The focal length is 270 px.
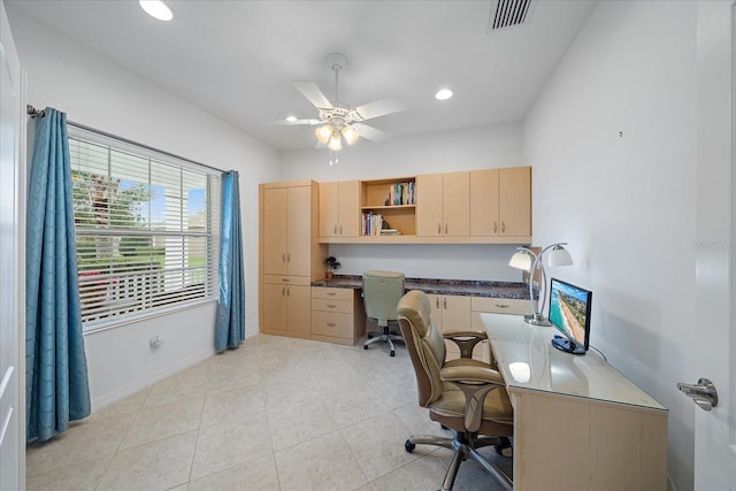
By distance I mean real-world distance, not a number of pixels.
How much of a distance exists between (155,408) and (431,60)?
358 centimetres

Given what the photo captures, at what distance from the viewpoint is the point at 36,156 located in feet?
5.70

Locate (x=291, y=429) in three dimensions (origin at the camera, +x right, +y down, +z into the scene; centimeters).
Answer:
(-55, 131, 193)

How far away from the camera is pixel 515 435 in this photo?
3.75 ft

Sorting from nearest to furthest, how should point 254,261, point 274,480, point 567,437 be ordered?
1. point 567,437
2. point 274,480
3. point 254,261

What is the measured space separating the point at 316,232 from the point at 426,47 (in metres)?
2.56

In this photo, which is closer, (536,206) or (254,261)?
(536,206)

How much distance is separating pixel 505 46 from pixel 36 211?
3.41m

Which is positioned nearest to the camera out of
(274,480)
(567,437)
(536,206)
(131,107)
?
(567,437)

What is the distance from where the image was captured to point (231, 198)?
3293 mm

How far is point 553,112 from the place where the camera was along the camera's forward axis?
233 centimetres

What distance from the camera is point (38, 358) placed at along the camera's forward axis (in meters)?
1.74

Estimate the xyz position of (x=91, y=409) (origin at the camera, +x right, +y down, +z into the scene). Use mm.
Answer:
(-2095, 1246, 2047)

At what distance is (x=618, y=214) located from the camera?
1.46 m

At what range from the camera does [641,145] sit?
130cm

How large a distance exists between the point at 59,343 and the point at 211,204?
1.91 metres

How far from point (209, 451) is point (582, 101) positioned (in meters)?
3.36

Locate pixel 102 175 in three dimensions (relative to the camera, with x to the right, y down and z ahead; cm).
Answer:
(-220, -58, 225)

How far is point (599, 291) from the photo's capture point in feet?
5.38

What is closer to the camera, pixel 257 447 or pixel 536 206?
pixel 257 447

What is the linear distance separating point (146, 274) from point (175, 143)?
1.33 m

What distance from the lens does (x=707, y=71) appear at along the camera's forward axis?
0.71m

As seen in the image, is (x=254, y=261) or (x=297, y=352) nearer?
(x=297, y=352)
